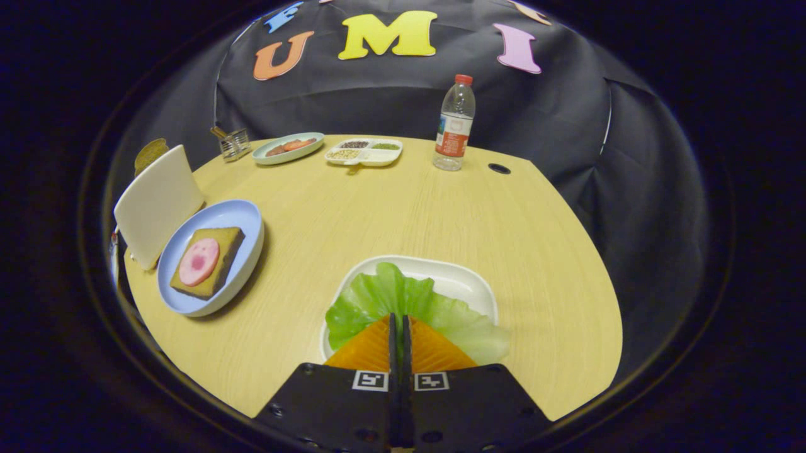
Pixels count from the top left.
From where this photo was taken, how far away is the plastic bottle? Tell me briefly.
29 cm, roughly.

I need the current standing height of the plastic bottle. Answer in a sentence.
Its top is 20 cm up.

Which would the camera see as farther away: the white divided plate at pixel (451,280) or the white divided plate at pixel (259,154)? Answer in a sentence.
The white divided plate at pixel (259,154) is the farther one.

